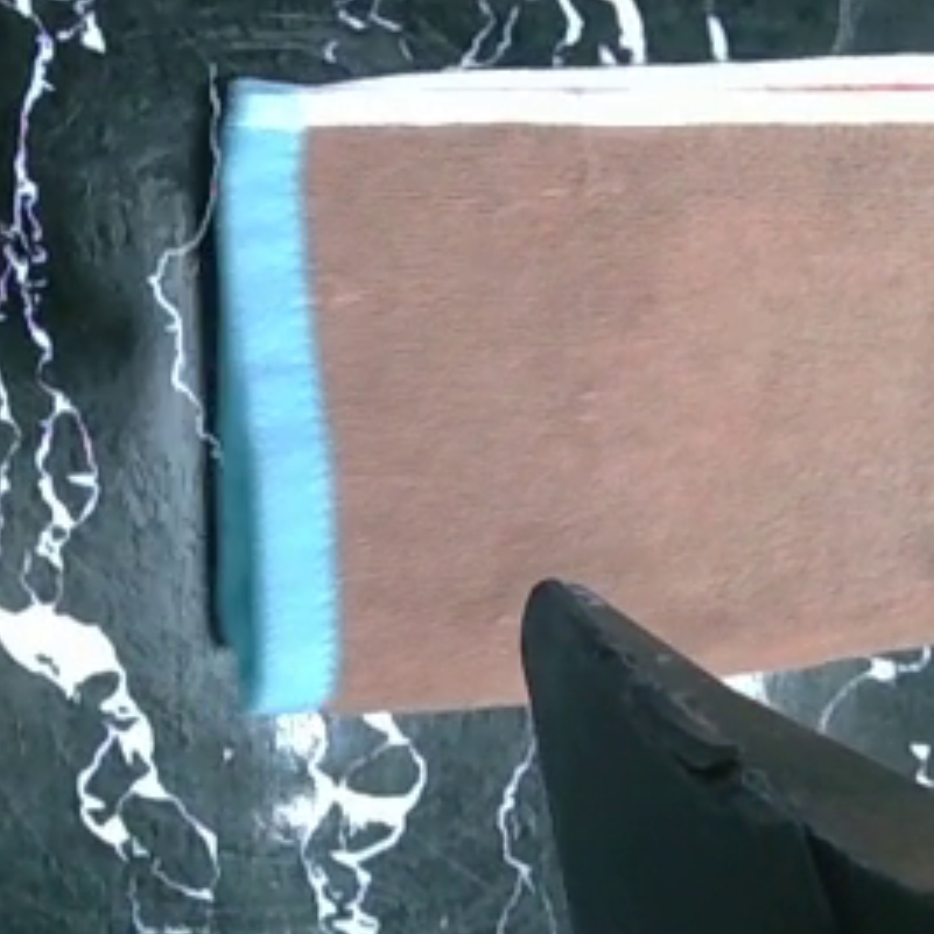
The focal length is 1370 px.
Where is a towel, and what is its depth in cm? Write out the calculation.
Pixel: (837, 358)
Opposite edges: (789, 63), (812, 664)
Span in pixels = sqrt((812 - 789)**2 + (664 - 63)**2) = 601 px
Real span ~ 13.2 cm
Depth = focal length * real span / span in pixels = 1370 * 13.2 / 601 = 30.1 cm
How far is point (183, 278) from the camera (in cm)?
26.3
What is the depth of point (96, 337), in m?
0.262
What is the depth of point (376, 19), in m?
0.260
